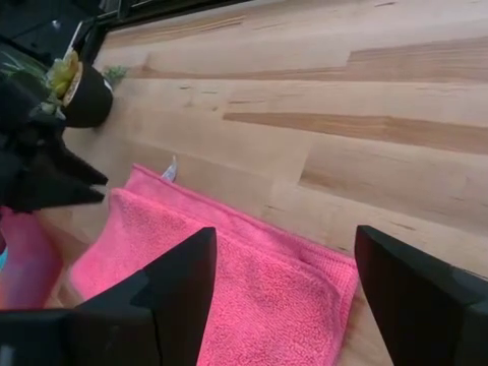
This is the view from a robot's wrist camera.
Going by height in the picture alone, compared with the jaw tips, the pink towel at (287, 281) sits lower.
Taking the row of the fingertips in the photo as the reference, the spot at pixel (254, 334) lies below it.
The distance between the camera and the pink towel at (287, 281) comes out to 9.2 in.
